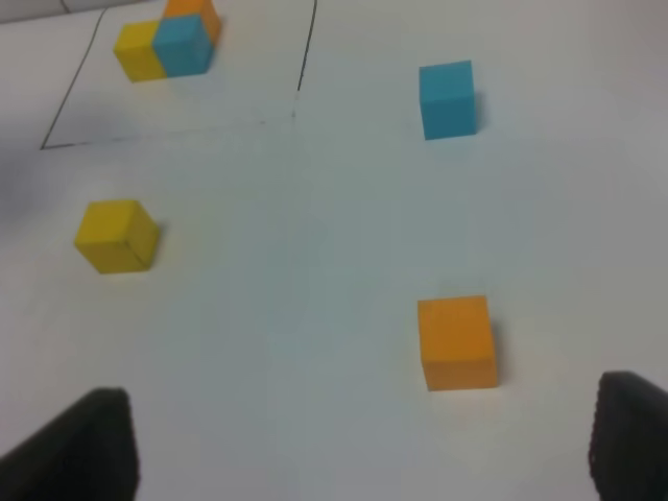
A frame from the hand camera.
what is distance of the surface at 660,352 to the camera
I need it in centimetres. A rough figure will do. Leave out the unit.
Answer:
36
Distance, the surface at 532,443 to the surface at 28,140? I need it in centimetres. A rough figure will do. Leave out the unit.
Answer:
54
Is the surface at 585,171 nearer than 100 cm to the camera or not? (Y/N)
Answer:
Y
